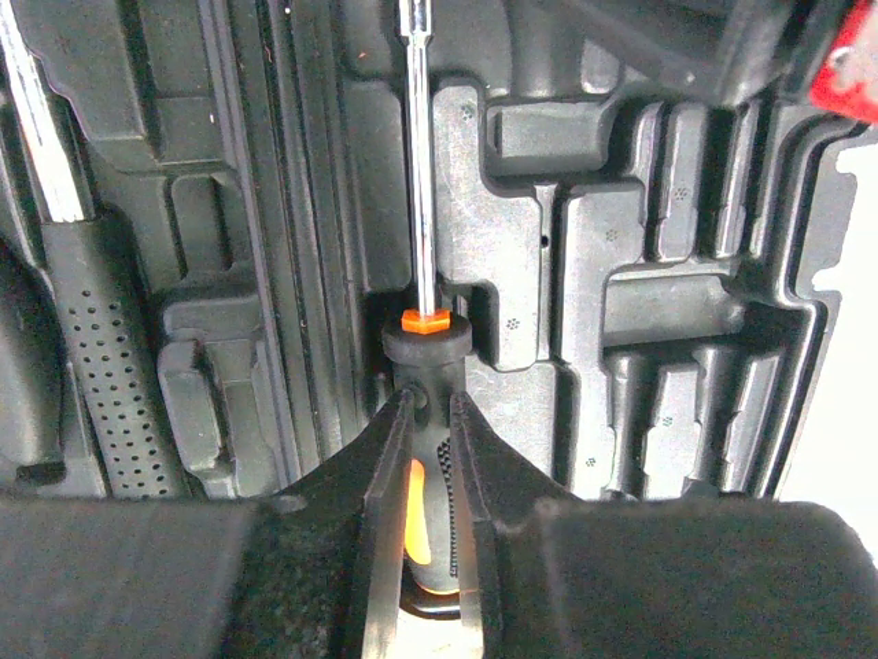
If the gripper shifted slightly right, as seen from its camera, would its distance to the screwdriver located at (89, 260) become larger or smaller? Answer: larger
Which direction in the picture, right or left, would the screwdriver located at (89, 260) travel if it were pushed directly toward the gripper? Answer: right
